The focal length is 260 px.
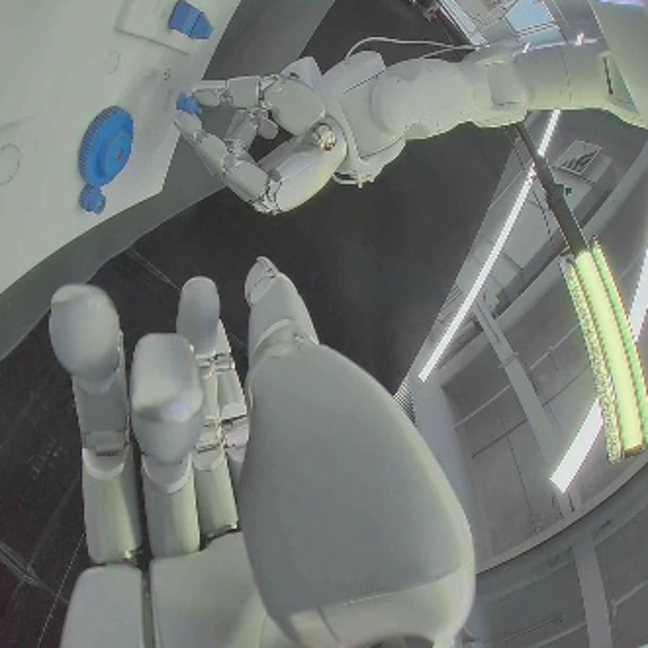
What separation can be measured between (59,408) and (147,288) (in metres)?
0.38

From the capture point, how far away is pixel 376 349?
1209 mm

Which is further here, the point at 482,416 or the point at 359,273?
the point at 482,416

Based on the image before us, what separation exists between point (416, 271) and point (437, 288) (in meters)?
0.14

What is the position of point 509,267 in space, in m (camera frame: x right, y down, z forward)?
(2.188, -0.587, 2.729)

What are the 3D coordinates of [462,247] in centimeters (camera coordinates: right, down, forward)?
(64.4, -29.3, 114.0)

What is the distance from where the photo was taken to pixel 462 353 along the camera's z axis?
2671mm

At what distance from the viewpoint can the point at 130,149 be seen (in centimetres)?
19.0

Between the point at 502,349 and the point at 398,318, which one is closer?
the point at 398,318

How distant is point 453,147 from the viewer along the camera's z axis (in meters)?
0.99

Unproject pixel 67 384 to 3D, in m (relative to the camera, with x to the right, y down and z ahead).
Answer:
(-0.694, 0.110, 0.491)

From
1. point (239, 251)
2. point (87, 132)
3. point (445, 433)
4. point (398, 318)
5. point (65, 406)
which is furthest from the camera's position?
point (445, 433)

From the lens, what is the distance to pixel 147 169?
0.27 m

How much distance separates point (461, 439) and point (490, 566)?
113.2cm

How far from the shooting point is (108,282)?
0.57 meters

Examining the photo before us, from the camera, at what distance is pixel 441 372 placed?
2.77 metres

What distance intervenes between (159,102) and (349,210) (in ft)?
2.72

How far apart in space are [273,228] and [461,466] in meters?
2.10

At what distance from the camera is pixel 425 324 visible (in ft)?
4.01

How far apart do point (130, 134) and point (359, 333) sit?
1052 mm

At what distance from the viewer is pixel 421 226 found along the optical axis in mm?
1065

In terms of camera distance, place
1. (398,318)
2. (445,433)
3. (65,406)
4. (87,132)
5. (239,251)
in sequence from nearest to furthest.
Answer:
(87,132)
(65,406)
(239,251)
(398,318)
(445,433)

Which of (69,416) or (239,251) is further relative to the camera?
(239,251)
